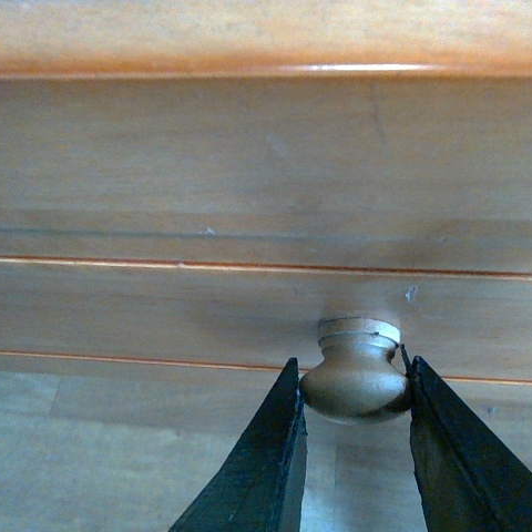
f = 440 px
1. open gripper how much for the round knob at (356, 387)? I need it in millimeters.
17 millimetres
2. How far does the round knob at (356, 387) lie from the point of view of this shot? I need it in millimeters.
83 millimetres
